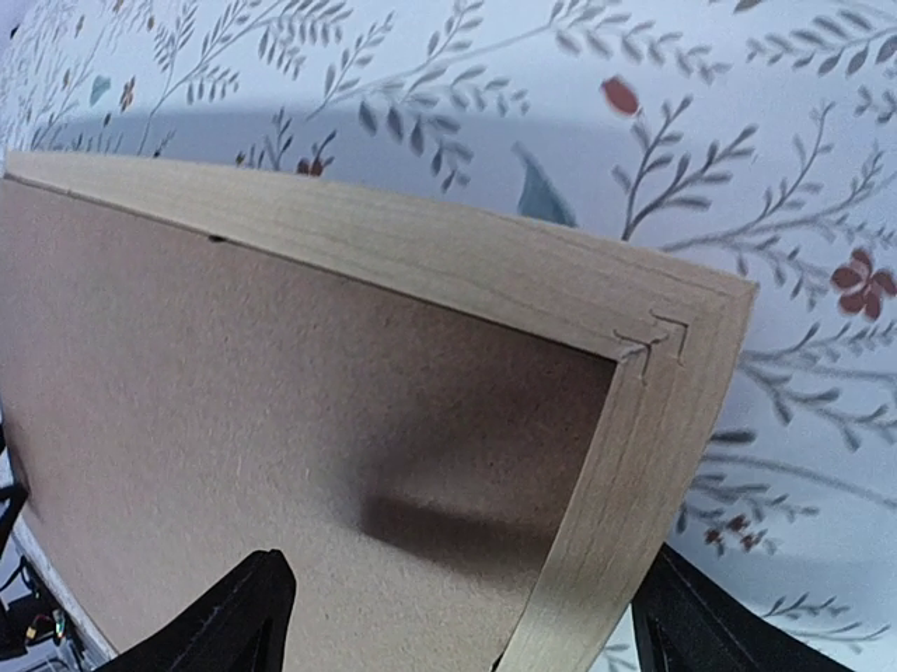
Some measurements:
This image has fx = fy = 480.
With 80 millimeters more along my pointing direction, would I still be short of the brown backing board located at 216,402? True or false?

False

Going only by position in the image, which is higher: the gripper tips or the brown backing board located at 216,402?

The brown backing board located at 216,402

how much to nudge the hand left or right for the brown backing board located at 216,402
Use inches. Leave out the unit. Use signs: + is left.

2.9

